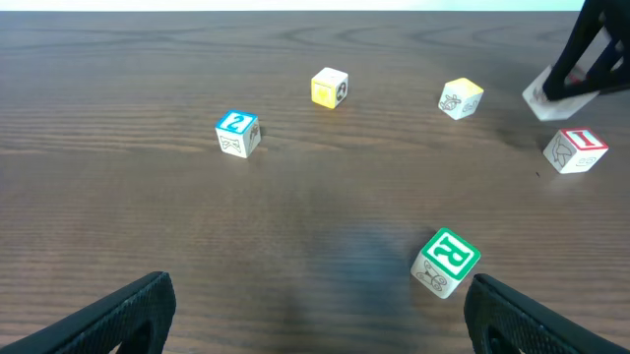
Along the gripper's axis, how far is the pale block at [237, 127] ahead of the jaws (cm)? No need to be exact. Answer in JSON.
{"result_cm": 21}
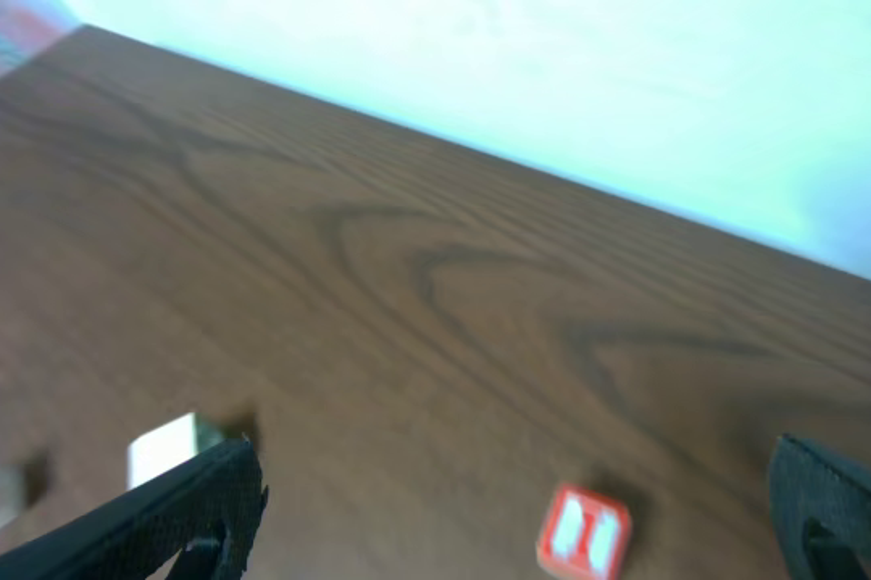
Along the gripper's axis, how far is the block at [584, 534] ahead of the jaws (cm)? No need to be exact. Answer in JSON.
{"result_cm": 8}
